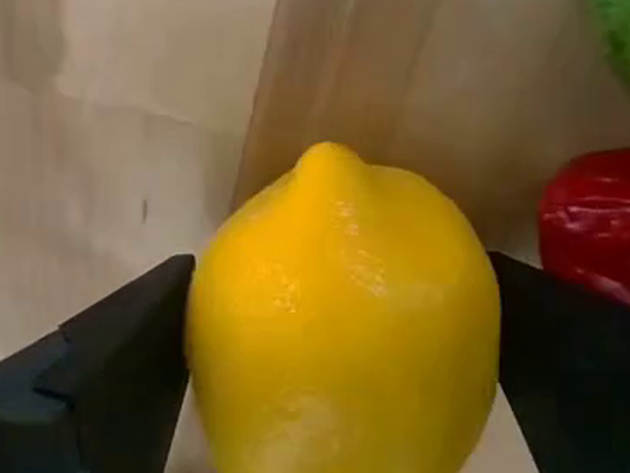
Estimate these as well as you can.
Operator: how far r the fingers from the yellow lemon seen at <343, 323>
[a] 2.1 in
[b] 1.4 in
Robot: [b] 1.4 in
